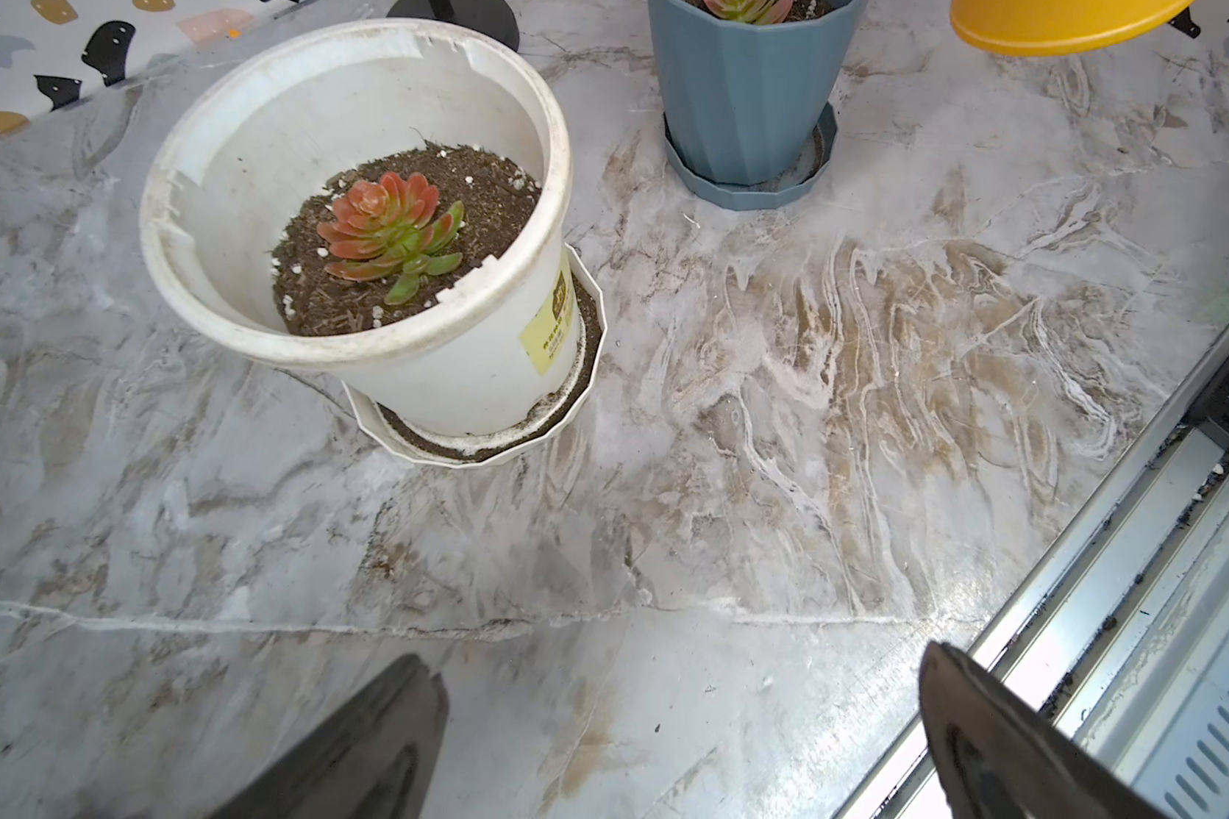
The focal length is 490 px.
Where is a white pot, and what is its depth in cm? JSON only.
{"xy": [456, 372], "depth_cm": 22.4}
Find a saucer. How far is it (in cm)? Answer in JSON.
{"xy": [456, 455], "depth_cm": 29.8}
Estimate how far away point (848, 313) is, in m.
0.34
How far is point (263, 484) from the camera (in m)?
0.29
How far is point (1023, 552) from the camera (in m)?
0.29
